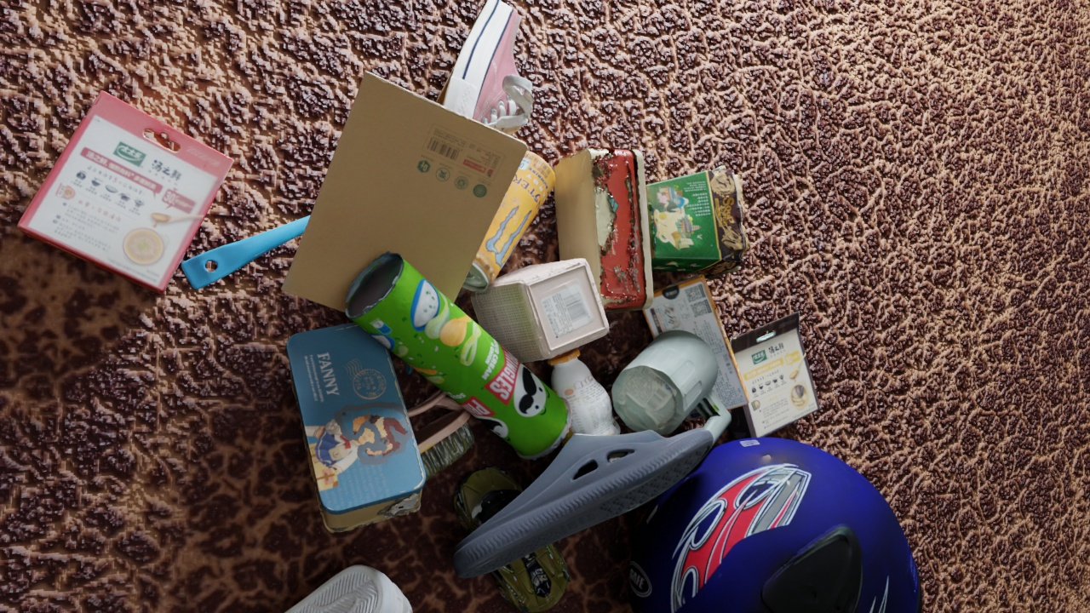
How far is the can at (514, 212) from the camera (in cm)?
77.4
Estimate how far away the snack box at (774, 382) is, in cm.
92.7
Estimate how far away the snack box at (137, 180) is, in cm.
64.4
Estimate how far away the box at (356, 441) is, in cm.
67.1
